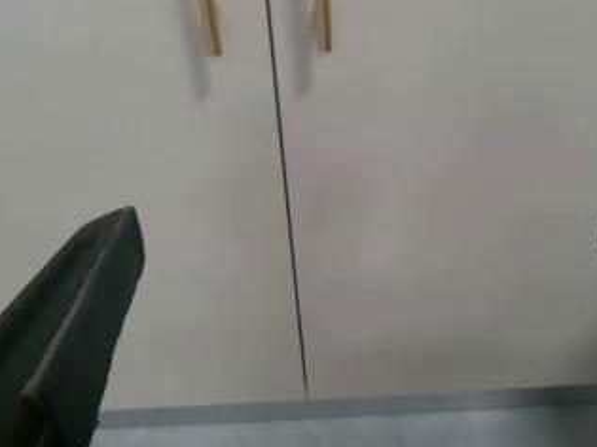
1. Checking: how far is the spot at pixel (275, 88) from my camera right now? (in cm) Digits only.
46.9
2. Give me the depth of the spot at pixel (342, 163). (in cm) Digits only.
50.8
3. Say the depth of the spot at pixel (514, 114). (in cm) Digits only.
48.2
4. Out of the spot at pixel (501, 307) and the spot at pixel (241, 53), which is closer in?
spot at pixel (241, 53)
